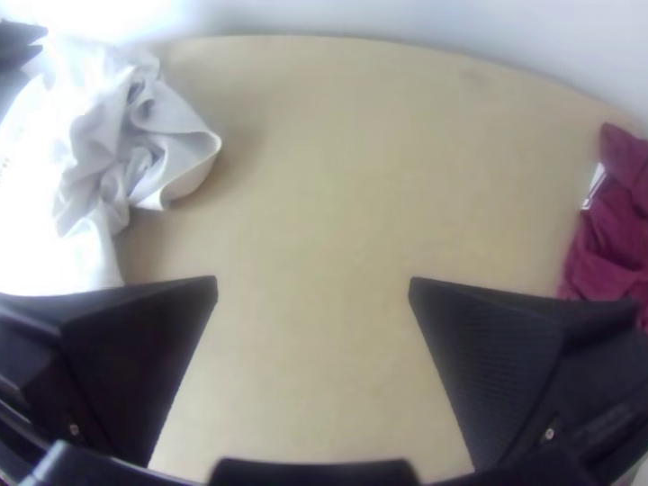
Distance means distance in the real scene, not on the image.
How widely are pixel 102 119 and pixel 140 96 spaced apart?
76mm

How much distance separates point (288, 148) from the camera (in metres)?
0.312

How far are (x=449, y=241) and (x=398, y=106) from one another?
160 mm

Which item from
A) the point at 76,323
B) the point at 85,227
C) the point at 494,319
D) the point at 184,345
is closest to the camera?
the point at 76,323

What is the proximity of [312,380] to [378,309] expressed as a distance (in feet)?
0.270

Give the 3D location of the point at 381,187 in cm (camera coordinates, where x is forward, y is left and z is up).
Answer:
(28.7, -5.4, 5.2)

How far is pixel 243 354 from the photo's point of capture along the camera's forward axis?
0.256 metres

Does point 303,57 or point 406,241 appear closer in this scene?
point 406,241

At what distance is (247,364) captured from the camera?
25.3 centimetres

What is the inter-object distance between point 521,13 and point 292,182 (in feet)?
1.435

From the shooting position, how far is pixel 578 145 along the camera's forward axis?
27.0cm

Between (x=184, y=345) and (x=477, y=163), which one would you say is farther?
(x=477, y=163)

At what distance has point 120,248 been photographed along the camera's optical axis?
0.989 ft

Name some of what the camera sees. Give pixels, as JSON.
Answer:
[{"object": "white label", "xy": [594, 187]}]

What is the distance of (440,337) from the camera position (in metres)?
0.090

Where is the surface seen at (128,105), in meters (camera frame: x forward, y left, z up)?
(0.310, 0.253, 0.169)

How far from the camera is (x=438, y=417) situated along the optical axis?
0.221m

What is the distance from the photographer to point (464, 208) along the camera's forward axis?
270 millimetres
